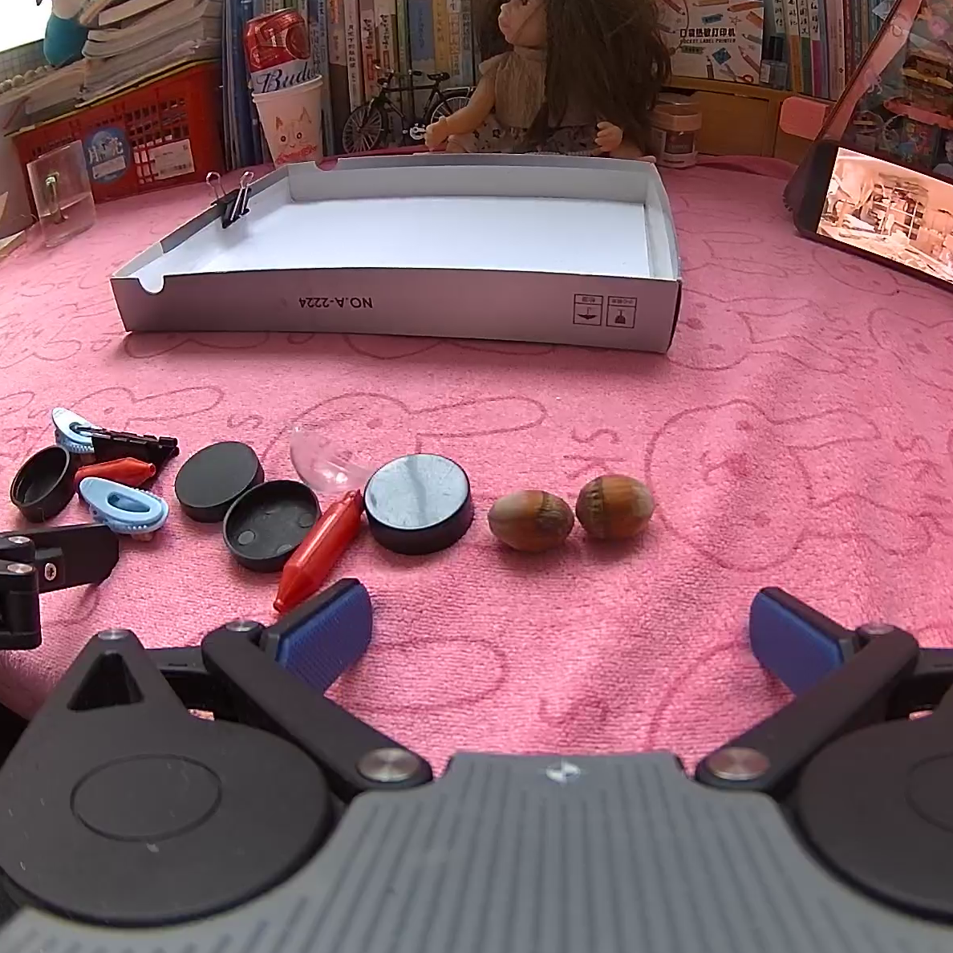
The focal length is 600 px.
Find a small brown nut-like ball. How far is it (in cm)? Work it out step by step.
Location: (614, 504)
Edges: (576, 506), (654, 506)
Size in pixels = 654 - 576 = 78 px
Real size: about 2.3 cm
Depth = focal length * real size / size in pixels = 600 * 2.3 / 78 = 17.7 cm
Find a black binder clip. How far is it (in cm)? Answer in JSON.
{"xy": [232, 204], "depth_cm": 35.3}
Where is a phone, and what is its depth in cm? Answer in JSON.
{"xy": [935, 229], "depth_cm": 35.1}
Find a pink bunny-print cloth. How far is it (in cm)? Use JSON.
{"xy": [824, 443], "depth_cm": 21.8}
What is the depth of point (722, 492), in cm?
19.6
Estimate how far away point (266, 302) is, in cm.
25.5
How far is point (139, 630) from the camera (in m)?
0.143
